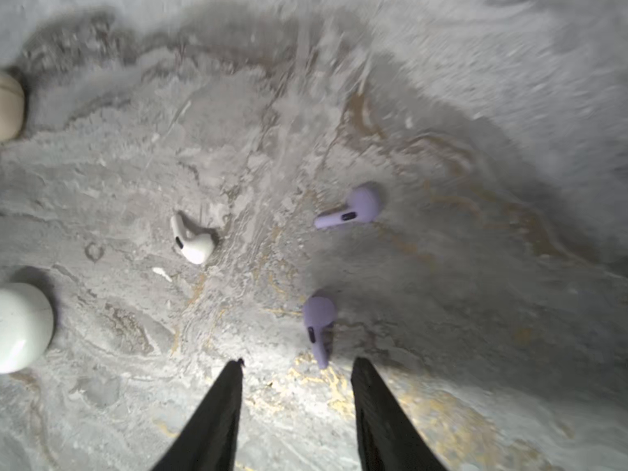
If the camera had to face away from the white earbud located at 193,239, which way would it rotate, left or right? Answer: Right.
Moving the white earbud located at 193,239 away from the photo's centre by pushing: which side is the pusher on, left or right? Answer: Right.
